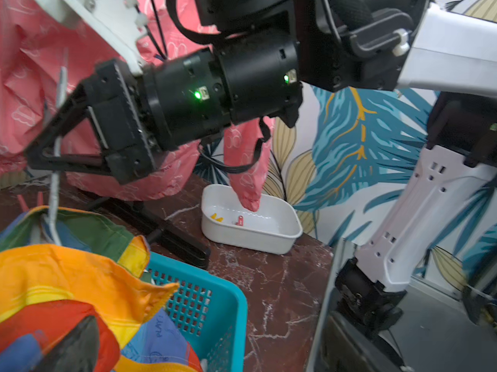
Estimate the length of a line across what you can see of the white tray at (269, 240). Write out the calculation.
True span ≈ 25.6 cm
Edges: (201, 209), (302, 230)
Span in the image = √((302 − 201)² + (230 − 209)²) = 103 px
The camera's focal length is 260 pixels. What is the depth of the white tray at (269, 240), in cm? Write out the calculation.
Depth = focal length × true span ÷ span in the image = 260 × 25.6 ÷ 103 = 64.6 cm
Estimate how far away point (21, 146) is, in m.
0.445
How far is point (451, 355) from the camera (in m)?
0.482
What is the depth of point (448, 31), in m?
0.202
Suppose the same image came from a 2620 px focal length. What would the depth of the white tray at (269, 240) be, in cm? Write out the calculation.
Depth = focal length × true span ÷ span in the image = 2620 × 25.6 ÷ 103 = 651.2 cm
